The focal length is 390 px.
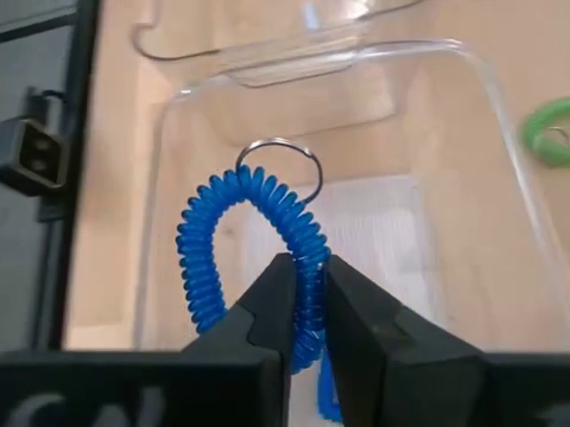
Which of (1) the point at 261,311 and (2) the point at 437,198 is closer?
(1) the point at 261,311

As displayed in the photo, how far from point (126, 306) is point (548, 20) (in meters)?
0.368

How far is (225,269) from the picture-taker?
0.262 m

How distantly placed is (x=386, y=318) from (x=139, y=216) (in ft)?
0.842

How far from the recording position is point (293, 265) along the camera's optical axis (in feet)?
0.318

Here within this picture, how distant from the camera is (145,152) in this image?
0.310 meters

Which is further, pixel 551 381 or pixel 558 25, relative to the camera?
pixel 558 25

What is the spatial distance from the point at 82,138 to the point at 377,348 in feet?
1.109

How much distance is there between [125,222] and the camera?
0.952ft

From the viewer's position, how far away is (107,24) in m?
0.373

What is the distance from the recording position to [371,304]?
0.245 ft

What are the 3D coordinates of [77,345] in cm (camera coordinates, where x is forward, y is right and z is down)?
(26.0, -14.4, 9.2)

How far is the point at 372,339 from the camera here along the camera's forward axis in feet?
0.214

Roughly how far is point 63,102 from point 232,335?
35.8cm

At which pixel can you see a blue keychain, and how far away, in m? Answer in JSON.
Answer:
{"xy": [240, 243], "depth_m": 0.267}

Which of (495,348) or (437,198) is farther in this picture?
(437,198)

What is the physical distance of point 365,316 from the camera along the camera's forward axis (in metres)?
0.071

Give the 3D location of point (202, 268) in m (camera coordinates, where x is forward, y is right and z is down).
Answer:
(0.106, -0.023, 0.015)
